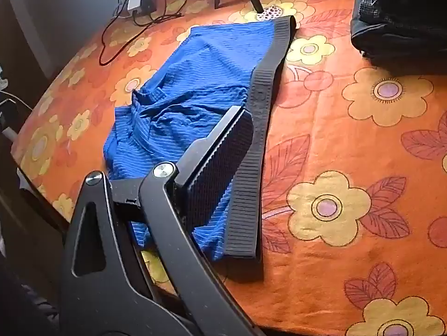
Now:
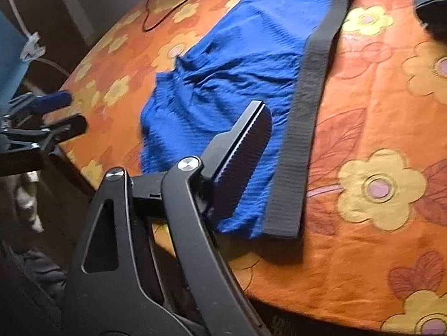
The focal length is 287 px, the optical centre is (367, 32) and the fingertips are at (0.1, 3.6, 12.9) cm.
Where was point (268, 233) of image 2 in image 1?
[229, 254]
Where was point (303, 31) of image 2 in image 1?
[249, 63]
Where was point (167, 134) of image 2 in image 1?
[130, 166]
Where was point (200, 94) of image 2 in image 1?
[157, 127]
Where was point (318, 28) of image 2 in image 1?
[263, 60]
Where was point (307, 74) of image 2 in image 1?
[254, 105]
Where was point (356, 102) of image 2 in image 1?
[300, 129]
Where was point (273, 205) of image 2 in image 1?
[232, 228]
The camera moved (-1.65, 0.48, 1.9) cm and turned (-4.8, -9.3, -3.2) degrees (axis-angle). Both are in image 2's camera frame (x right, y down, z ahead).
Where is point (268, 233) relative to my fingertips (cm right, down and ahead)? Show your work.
In image 1: (229, 254)
Lens distortion: too large to triangulate
Estimated depth ≈ 17.1 cm
Right of the camera ≈ -7.7 cm
Down from the camera ≈ 15.5 cm
From the fingertips = (right, down, depth) − fingertips = (-7.7, 15.5, 17.1) − (0.1, 3.6, 12.9) = (-7.8, 11.9, 4.2) cm
Between the fingers? no
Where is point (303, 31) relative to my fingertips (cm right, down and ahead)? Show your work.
In image 1: (249, 63)
Lens distortion: small
Corrected for the turn = (249, 63) rotated by (4.8, 9.3, 3.2) degrees = (300, 33)
Parallax in x = 300 − 303 = -3 px, too small to triangulate
Estimated depth ≈ 36.8 cm
Right of the camera ≈ -8.4 cm
Down from the camera ≈ -0.2 cm
From the fingertips = (right, down, depth) − fingertips = (-8.4, -0.2, 36.8) − (0.1, 3.6, 12.9) = (-8.5, -3.8, 23.9) cm
Between the fingers? no
